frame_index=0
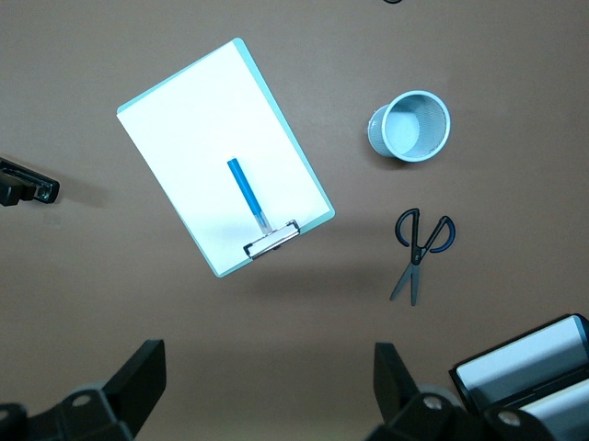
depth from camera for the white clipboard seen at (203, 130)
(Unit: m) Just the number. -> 0.551
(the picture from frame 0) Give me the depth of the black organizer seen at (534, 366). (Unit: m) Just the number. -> 0.593
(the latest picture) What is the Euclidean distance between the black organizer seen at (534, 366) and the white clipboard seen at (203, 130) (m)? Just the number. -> 0.670
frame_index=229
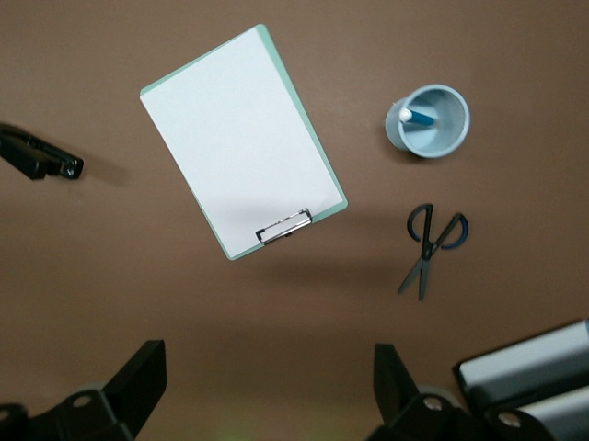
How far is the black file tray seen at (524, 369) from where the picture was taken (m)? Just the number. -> 0.591
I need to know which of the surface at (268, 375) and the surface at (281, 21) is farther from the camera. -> surface at (268, 375)
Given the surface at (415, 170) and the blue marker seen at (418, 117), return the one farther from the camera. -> surface at (415, 170)
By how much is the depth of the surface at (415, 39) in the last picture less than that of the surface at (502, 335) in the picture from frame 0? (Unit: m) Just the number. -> 0.085
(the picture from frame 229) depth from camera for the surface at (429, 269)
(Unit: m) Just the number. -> 0.591
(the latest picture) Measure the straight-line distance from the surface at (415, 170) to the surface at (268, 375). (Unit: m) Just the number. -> 0.442
